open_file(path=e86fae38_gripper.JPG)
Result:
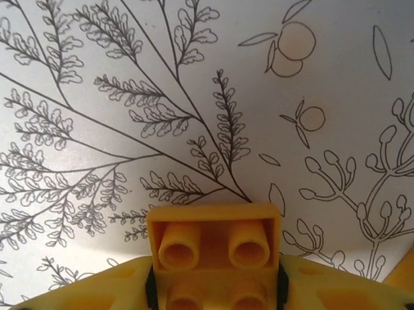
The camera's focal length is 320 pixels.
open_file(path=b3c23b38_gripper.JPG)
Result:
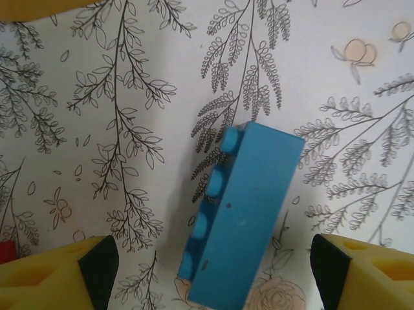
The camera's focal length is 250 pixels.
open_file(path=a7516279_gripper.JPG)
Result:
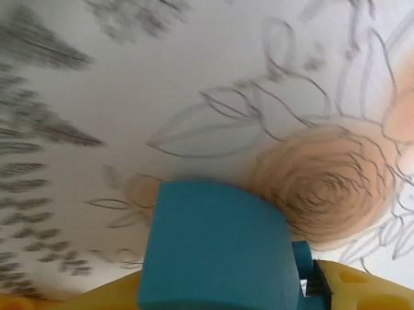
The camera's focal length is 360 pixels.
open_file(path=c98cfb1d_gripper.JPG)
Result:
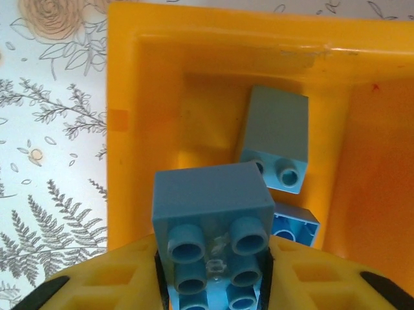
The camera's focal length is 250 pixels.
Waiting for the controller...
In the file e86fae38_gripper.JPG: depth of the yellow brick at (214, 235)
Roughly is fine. The depth is 83 millimetres.
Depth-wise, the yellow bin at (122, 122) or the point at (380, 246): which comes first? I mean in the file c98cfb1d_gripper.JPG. It looks like the yellow bin at (122, 122) is nearer.
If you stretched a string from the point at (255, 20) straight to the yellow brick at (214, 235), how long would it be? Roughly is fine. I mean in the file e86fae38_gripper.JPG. roughly 55 millimetres
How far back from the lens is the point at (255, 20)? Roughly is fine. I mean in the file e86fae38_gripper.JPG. 76 millimetres from the camera.
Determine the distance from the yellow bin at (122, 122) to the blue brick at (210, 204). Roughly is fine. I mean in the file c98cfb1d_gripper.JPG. It comes to 38 millimetres.
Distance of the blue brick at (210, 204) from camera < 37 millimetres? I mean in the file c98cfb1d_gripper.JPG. No
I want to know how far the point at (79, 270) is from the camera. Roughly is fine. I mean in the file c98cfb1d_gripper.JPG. I'd estimate 66 millimetres.
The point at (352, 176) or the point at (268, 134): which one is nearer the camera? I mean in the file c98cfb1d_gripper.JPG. The point at (268, 134) is nearer the lens.
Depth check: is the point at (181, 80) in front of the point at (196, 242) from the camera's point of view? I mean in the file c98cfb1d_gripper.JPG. No
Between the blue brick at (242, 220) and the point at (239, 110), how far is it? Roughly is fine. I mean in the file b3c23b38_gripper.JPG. Approximately 49 millimetres.
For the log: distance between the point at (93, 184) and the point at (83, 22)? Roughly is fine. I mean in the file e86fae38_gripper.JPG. The distance is about 44 millimetres.
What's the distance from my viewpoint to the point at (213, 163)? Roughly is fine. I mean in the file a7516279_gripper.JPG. The point at (213, 163) sits about 87 millimetres away.
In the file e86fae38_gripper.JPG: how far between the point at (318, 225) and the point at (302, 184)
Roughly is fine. It's about 15 millimetres.
